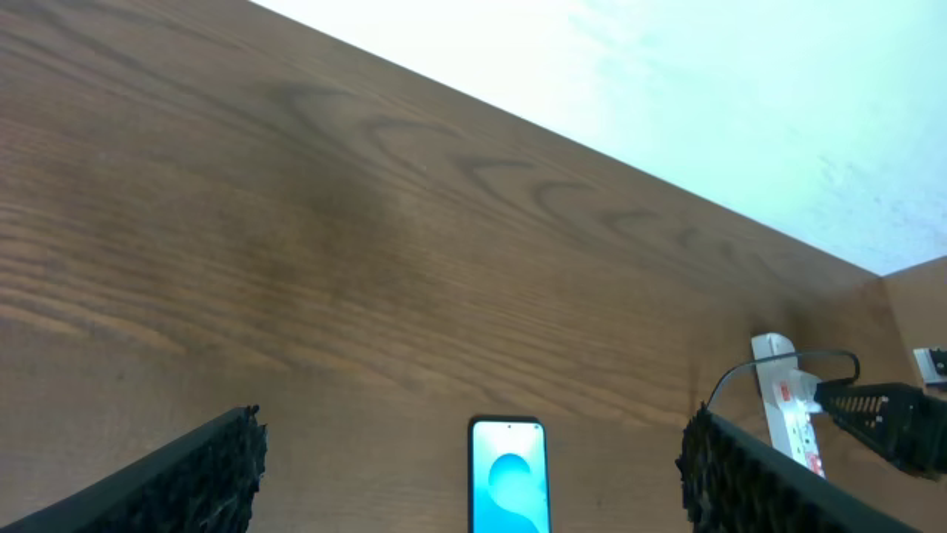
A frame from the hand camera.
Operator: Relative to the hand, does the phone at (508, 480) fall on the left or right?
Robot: right
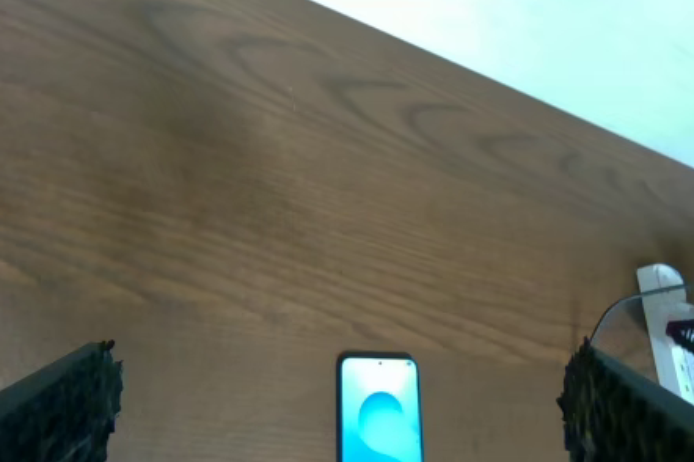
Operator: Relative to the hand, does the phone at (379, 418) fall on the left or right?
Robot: right
